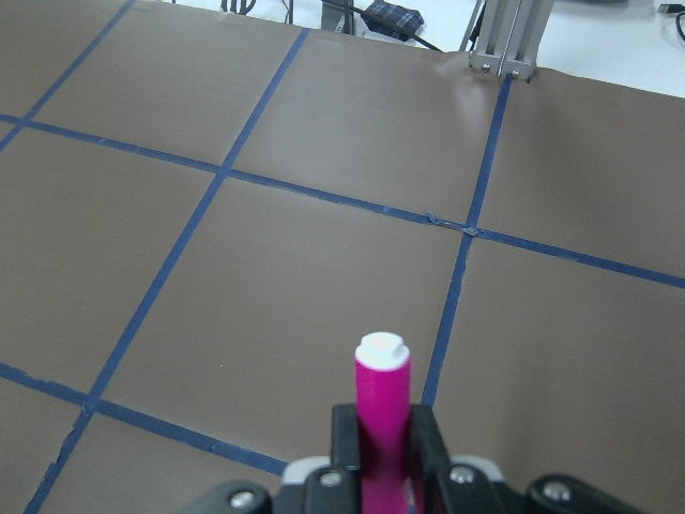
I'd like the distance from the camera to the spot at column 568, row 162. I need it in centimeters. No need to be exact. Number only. 49
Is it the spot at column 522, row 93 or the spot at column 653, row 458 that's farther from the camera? spot at column 522, row 93
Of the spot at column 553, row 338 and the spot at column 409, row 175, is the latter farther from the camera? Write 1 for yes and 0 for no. 1
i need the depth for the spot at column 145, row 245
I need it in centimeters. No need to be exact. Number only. 45
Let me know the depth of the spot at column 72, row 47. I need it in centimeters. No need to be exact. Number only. 59
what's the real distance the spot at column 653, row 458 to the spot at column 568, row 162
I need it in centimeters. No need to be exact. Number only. 27
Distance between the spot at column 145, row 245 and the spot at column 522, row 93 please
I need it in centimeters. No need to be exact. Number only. 42
